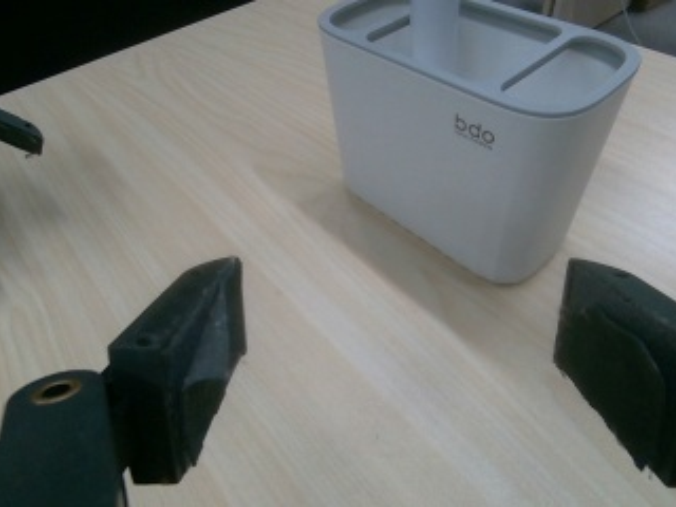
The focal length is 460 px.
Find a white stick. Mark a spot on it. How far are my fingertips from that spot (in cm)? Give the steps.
Where the fingertips would meet: at (394, 288), depth ≈ 11.2 cm
White stick: at (444, 34), depth ≈ 22.6 cm
Forward = object depth - fingertip depth = 22.6 - 11.2 = 11.4 cm
Right of the fingertips ≈ 3.4 cm
Down from the fingertips ≈ -11.7 cm
Straight-line distance = √(forward² + right² + down²) = √(11.4² + 3.4² + (-11.7)²) = 16.7 cm
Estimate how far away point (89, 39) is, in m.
0.599
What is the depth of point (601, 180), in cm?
31.0
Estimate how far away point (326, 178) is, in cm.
32.8
